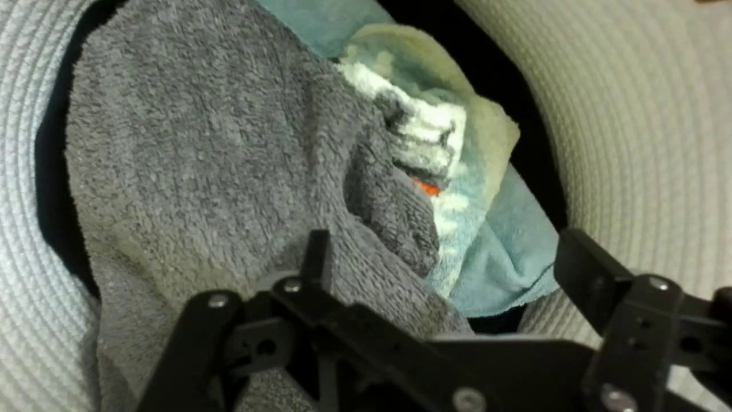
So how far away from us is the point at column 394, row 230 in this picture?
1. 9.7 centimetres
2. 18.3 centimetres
2
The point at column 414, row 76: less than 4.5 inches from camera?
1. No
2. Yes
1
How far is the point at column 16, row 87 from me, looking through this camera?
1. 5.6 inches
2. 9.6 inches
2
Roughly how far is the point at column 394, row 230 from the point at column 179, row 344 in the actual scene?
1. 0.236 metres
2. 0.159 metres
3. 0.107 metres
3
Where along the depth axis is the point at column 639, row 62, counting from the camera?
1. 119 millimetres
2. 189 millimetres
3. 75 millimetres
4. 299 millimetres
2
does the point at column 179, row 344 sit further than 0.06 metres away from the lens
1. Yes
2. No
1
